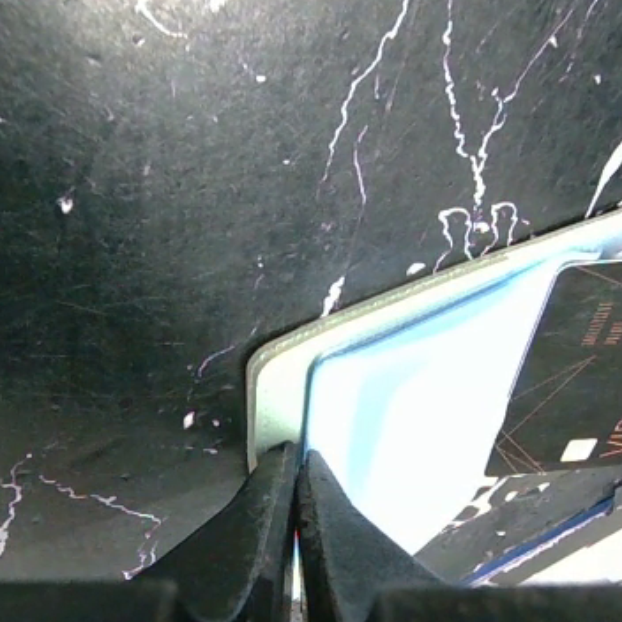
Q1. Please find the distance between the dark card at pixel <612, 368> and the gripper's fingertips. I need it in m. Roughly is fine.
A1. Close to 0.09 m.

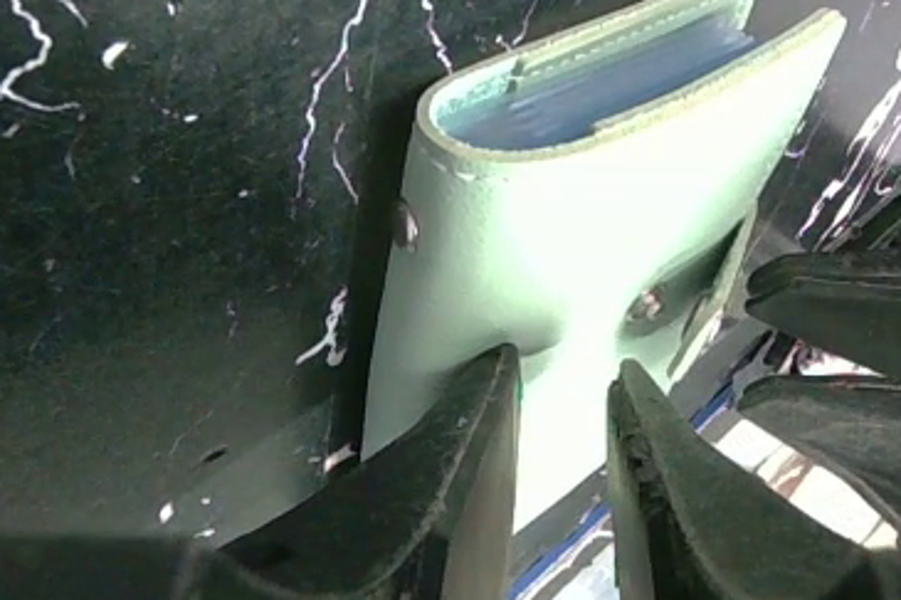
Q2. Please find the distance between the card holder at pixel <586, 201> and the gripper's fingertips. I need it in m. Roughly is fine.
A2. Close to 0.04 m.

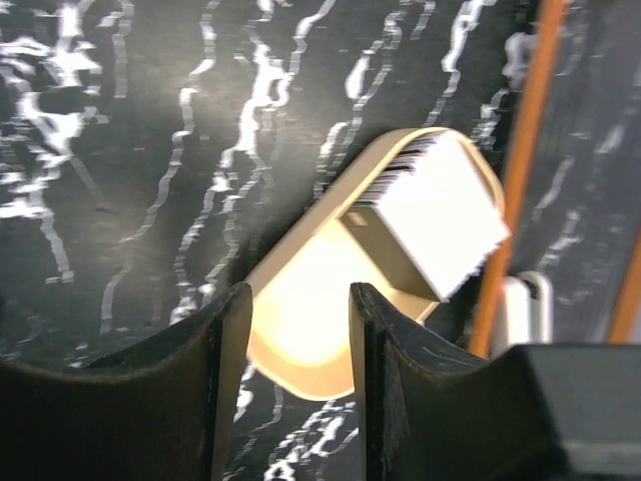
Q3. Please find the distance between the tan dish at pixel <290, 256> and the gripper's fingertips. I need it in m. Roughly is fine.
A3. Close to 0.08 m.

